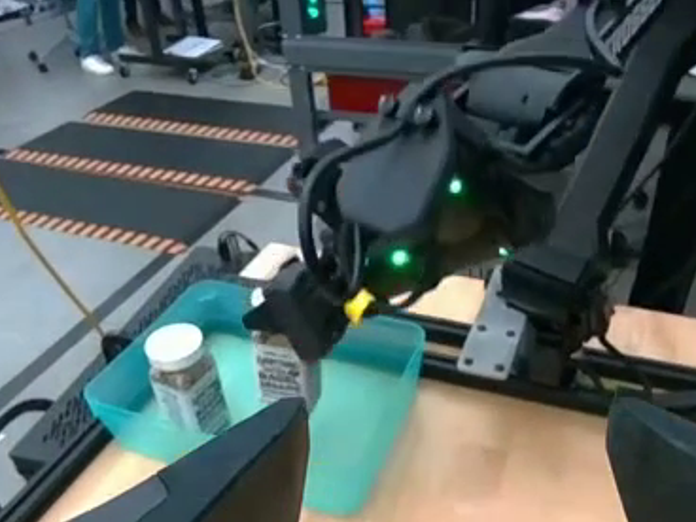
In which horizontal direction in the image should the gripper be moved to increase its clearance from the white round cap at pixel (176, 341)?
right
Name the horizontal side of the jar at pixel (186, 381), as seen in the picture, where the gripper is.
right
